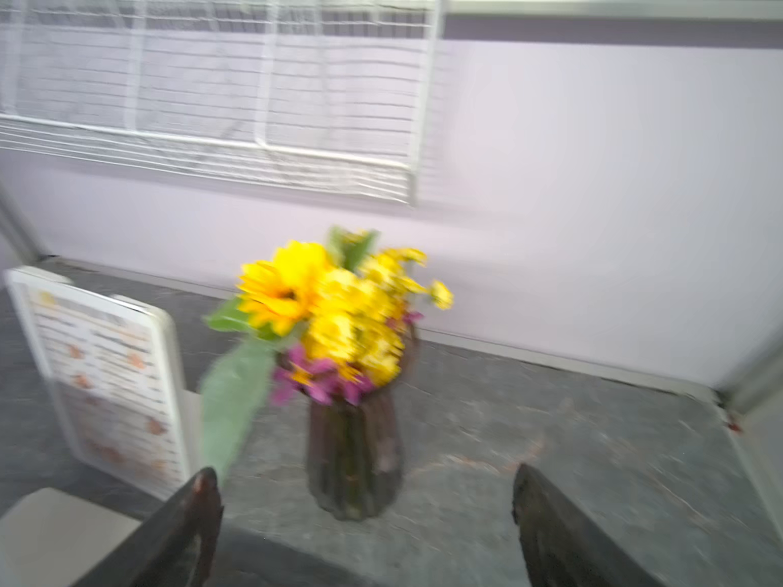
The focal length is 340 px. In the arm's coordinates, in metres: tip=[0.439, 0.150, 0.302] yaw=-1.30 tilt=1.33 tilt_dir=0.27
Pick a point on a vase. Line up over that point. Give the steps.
Vase: pixel (353, 452)
Going straight down, the gripper lands: below the image
Gap right in the image ≈ -0.012 m
Gap up in the image ≈ 0.095 m
Image right, in the arm's axes = (cos(yaw), sin(yaw)) = (cos(-1.30), sin(-1.30)) = (0.267, -0.964)
Image up, in the arm's axes = (-sin(yaw), cos(yaw)) = (0.964, 0.267)
Move = gap right × image right + gap up × image up = -0.012 × (0.267, -0.964) + 0.095 × (0.964, 0.267) = (0.088, 0.037) m
Goal = tip + move = (0.439, 0.150) + (0.088, 0.037) = (0.527, 0.187) m
Distance to move = √(0.088² + 0.037²) = 0.095 m
Lined up before moving (within 0.02 m)? 0.095 ≥ 0.02, so no
